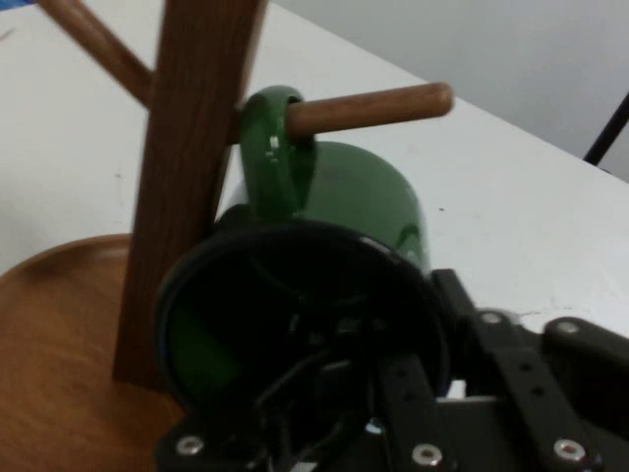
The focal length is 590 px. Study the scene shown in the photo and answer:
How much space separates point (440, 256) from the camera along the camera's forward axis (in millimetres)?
402

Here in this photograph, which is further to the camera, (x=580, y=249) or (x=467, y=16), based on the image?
(x=467, y=16)

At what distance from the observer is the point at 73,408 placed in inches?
8.89

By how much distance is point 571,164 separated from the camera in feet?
1.90

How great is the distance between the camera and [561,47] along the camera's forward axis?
2.751 ft

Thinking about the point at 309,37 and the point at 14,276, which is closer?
the point at 14,276

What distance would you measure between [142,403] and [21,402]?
0.04m

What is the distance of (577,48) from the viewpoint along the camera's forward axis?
2.742ft

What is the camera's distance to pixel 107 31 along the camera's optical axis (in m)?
0.17

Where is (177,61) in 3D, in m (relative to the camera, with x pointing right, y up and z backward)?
(-0.035, 0.044, -0.152)

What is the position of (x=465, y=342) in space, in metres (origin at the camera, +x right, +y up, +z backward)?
(0.037, -0.027, -0.149)

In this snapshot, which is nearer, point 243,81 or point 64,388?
point 243,81

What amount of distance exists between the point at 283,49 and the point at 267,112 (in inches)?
17.16

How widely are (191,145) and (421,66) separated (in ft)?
2.55

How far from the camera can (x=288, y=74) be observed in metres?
0.54

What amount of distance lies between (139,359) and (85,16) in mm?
126

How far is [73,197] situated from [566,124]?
0.79 m

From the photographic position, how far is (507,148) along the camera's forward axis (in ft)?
1.84

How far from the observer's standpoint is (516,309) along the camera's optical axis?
38.3 centimetres

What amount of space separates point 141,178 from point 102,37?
0.131ft

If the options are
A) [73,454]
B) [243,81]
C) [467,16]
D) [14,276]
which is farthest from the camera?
[467,16]

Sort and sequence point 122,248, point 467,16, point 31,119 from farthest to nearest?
point 467,16
point 31,119
point 122,248

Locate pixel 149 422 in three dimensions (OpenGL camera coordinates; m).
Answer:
(-0.063, -0.072, -0.230)
